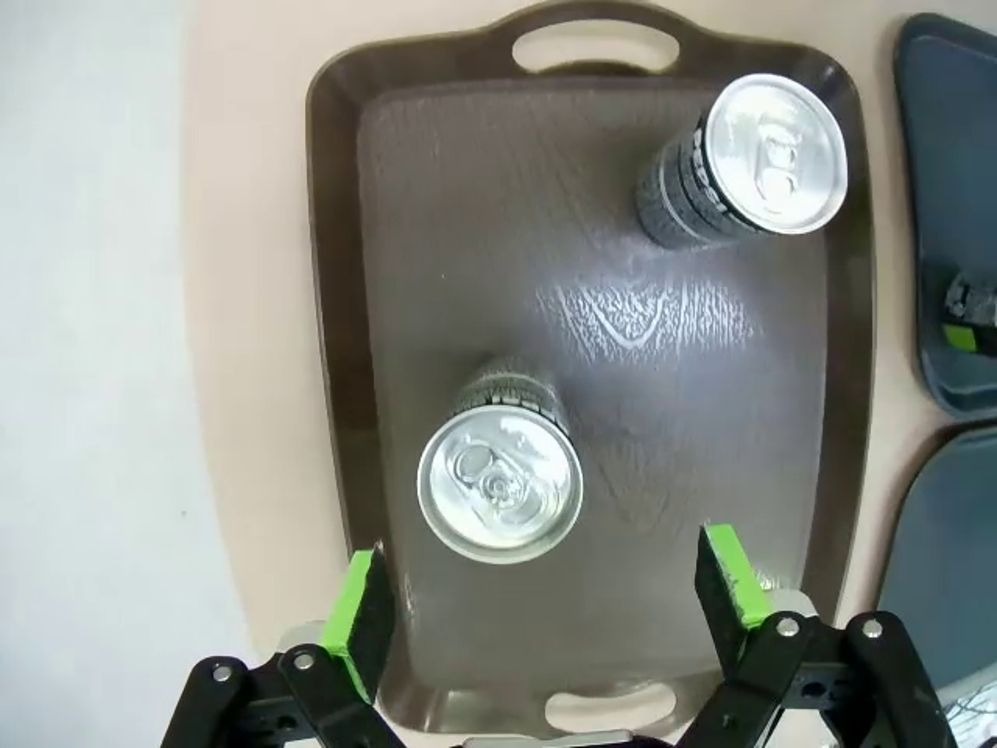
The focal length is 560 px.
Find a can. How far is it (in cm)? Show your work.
Location: (500, 490)
Edge pixels: (441, 426), (577, 515)
Size in the image = sqrt((577 - 441)^2 + (515 - 426)^2) = 163 px
True size ≈ 5.2 cm
Distance = focal length * true size / size in the image = 560 * 5.2 / 163 = 17.9 cm
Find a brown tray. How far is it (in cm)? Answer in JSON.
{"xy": [475, 232], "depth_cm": 27.4}
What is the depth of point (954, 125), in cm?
25.1
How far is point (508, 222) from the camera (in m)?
0.272
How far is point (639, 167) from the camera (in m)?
0.266
